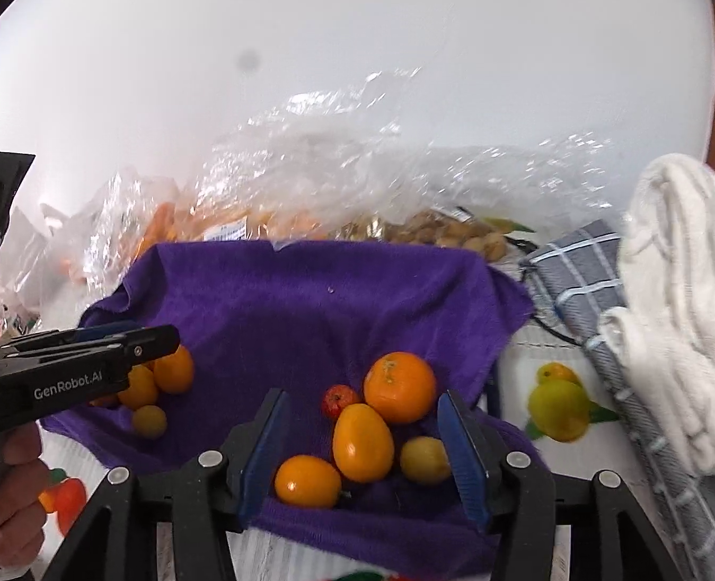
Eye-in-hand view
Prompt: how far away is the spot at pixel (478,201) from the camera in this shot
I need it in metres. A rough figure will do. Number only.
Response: 0.23

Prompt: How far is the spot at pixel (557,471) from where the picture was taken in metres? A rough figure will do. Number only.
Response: 0.14

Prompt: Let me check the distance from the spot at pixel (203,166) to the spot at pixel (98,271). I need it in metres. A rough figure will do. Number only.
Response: 0.18

